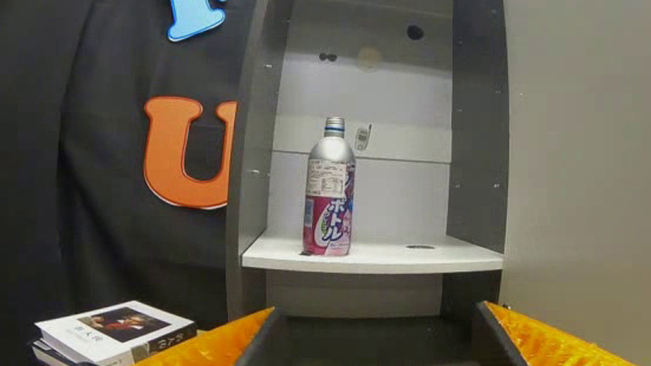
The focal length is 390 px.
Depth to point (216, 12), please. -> ~91.9 cm
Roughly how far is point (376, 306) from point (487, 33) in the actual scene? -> ~60.2 cm
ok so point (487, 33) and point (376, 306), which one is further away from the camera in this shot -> point (376, 306)
